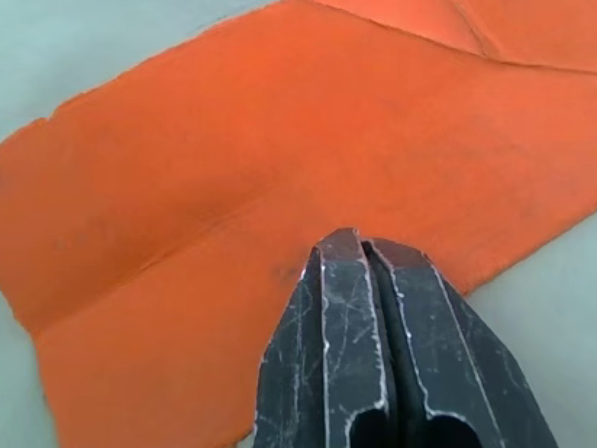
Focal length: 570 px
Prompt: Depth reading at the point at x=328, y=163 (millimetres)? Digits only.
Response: 116

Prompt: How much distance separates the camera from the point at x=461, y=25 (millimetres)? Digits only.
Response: 125

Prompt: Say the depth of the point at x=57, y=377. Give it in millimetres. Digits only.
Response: 106

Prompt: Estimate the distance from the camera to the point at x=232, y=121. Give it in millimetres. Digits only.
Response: 122

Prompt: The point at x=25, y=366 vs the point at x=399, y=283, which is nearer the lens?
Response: point at x=399, y=283

